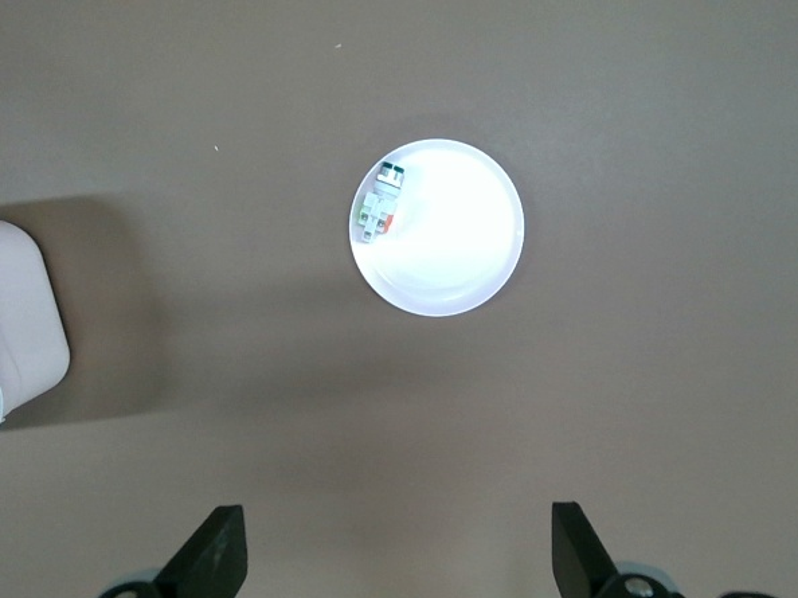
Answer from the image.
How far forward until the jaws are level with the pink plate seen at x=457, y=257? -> About 16.4 in
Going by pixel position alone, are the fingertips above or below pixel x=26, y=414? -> Below
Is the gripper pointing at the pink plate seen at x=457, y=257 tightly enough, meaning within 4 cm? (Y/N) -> N
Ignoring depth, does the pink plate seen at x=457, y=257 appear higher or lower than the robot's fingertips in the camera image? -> Higher
